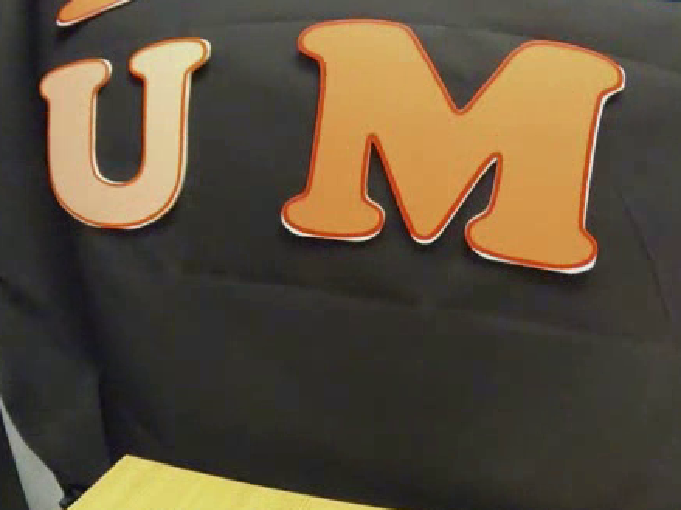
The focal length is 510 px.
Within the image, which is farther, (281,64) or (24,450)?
(24,450)

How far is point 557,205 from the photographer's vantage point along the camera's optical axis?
1.739ft

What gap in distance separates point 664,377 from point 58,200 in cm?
93.5

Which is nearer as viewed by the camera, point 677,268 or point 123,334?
point 677,268

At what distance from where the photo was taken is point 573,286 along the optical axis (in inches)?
21.25

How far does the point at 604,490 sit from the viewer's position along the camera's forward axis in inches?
21.81

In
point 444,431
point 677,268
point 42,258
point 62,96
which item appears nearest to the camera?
point 677,268

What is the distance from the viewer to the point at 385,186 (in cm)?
56.9

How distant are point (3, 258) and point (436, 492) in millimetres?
875

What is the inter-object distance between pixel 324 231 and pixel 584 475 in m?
0.508

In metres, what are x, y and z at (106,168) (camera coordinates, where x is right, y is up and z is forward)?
(-0.333, 0.161, 0.661)

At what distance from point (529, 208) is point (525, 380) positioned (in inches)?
9.43

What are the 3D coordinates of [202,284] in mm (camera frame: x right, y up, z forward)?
(-187, -40, 659)

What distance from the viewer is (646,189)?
50.6cm

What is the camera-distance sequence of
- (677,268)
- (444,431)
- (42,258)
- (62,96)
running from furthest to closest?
(42,258) → (62,96) → (444,431) → (677,268)

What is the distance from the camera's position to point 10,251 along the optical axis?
775mm

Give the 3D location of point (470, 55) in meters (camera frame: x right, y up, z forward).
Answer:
(0.145, 0.275, 0.527)

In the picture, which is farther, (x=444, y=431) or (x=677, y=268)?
(x=444, y=431)

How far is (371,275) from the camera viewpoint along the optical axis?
592 millimetres

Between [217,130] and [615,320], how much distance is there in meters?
0.553

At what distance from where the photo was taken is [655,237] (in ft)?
1.673

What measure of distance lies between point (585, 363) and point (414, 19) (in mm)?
518

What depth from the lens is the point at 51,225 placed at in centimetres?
77.4
